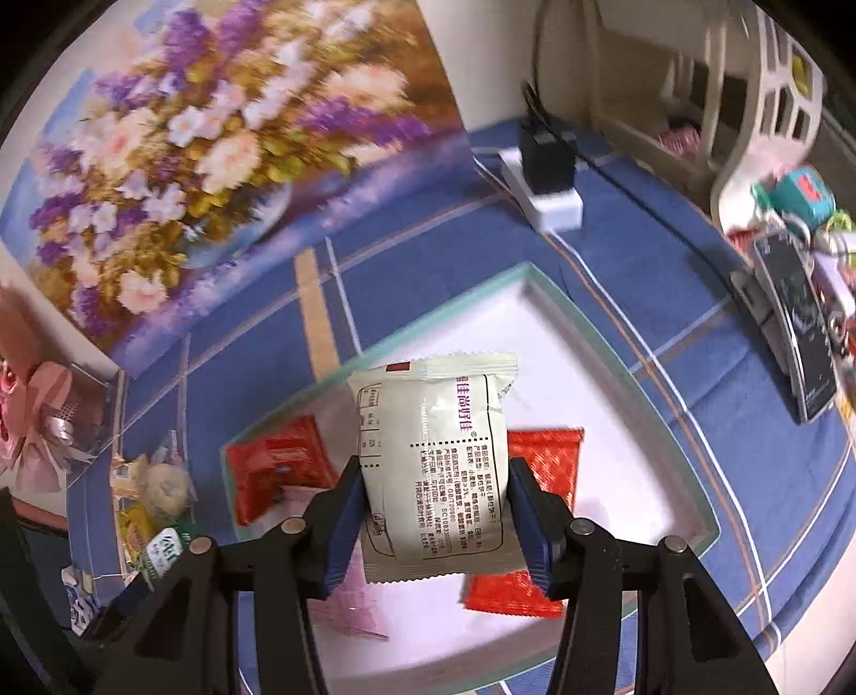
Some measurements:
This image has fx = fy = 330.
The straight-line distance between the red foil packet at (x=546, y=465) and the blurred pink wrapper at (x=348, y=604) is 15.5 centimeters.
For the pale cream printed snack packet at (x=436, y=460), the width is 4.7 centimeters.
